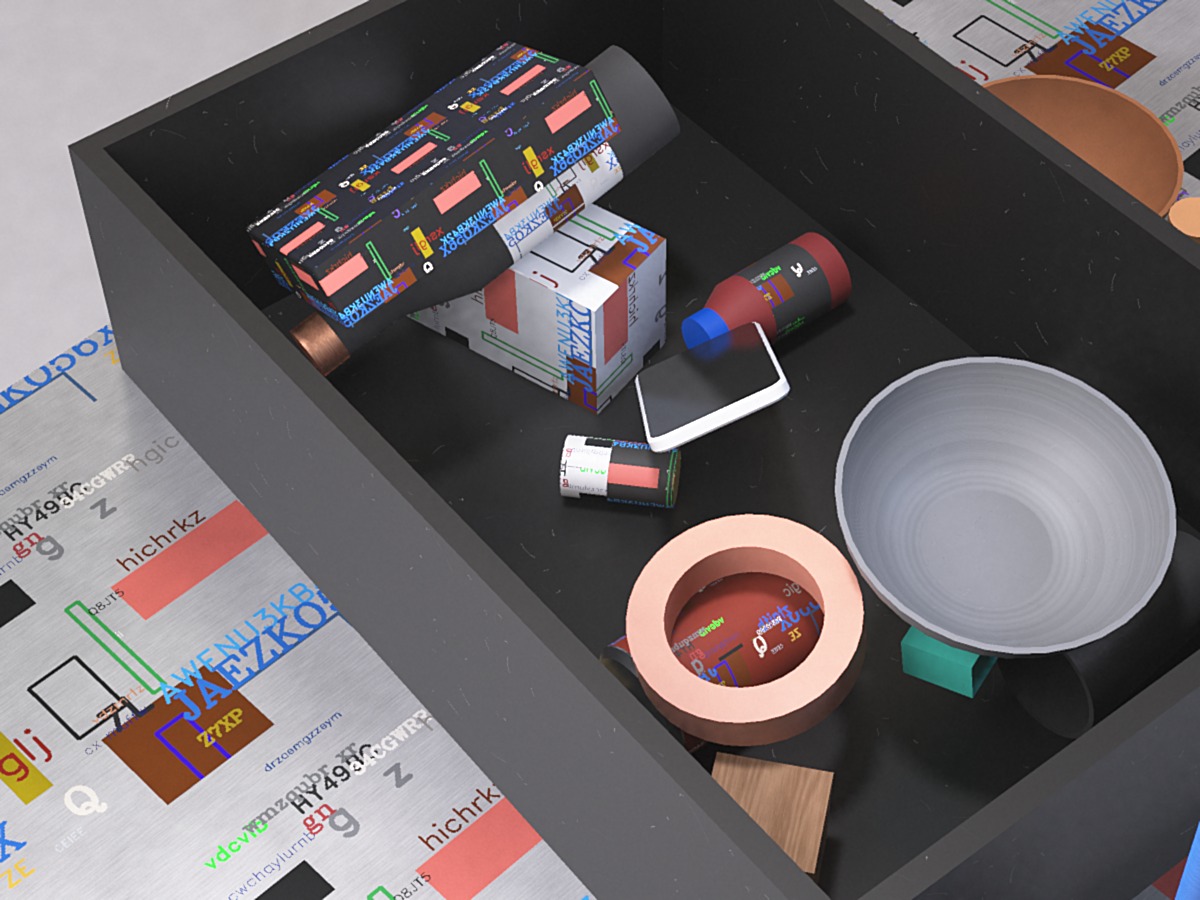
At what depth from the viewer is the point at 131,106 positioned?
2792 mm

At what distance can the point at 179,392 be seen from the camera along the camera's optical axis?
4.269 feet

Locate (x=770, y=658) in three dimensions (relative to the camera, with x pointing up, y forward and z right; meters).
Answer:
(-0.101, 1.167, 0.083)

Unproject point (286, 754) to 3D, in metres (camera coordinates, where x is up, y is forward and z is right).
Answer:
(-0.152, 1.200, -0.157)

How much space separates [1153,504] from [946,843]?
0.251 meters

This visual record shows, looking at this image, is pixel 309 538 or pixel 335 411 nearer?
pixel 335 411

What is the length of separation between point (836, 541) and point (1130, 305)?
0.645ft

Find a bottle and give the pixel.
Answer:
(775, 292)

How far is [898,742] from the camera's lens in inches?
47.04

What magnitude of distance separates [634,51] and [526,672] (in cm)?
53.4

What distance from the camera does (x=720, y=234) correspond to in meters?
1.435

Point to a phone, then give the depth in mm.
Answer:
(709, 387), 1233 mm

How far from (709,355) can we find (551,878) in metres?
0.306

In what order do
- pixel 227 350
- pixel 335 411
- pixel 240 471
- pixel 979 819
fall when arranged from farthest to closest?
pixel 240 471 → pixel 227 350 → pixel 335 411 → pixel 979 819

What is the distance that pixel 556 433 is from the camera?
1.333 m

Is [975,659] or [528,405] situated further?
[528,405]

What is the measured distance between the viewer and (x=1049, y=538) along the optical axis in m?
1.164

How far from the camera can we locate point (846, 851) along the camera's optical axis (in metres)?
1.154

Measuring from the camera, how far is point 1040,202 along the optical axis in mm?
1251
